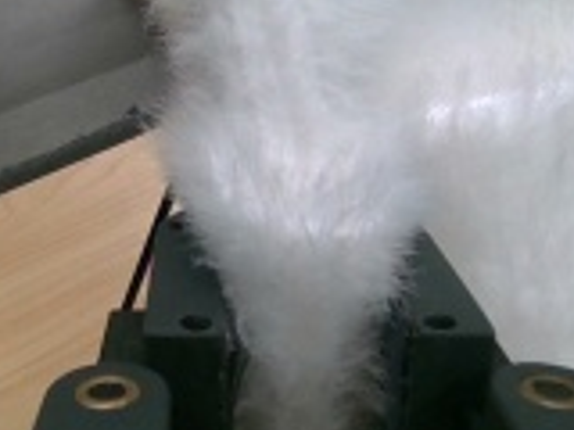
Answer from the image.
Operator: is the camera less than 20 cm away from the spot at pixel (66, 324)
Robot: no
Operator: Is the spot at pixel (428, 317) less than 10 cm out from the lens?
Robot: yes
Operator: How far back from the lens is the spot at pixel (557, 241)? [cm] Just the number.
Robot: 13.6
